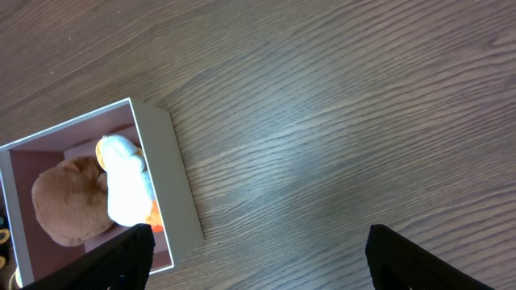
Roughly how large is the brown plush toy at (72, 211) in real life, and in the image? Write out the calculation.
Actual span ~ 10.9 cm
Edge pixels: (65, 160), (77, 245)
Span in the image = sqrt((77 - 65)**2 + (245 - 160)**2) = 86 px
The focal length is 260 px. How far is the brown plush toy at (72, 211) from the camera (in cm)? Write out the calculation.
Distance from the camera = focal length * actual span / span in the image = 260 * 10.9 / 86 = 33.0 cm
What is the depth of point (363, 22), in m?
0.345
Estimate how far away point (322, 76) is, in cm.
35.0
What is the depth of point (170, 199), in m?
0.303
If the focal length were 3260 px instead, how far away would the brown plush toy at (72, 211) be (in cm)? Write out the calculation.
Distance from the camera = focal length * actual span / span in the image = 3260 * 10.9 / 86 = 413.2 cm
